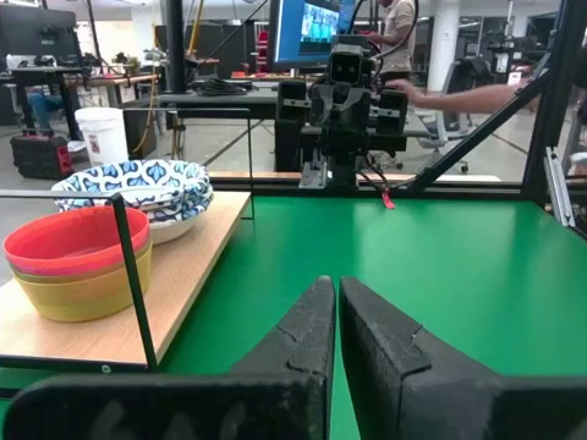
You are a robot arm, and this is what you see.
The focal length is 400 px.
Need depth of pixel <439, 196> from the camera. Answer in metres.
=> Roughly 0.786 metres.
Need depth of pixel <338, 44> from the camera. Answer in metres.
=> Roughly 0.584 metres.
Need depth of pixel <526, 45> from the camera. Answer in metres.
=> Roughly 3.806 metres.
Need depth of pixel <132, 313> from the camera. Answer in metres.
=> Roughly 0.362 metres.
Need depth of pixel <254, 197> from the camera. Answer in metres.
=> Roughly 0.784 metres.
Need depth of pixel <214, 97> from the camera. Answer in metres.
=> Roughly 1.217 metres.
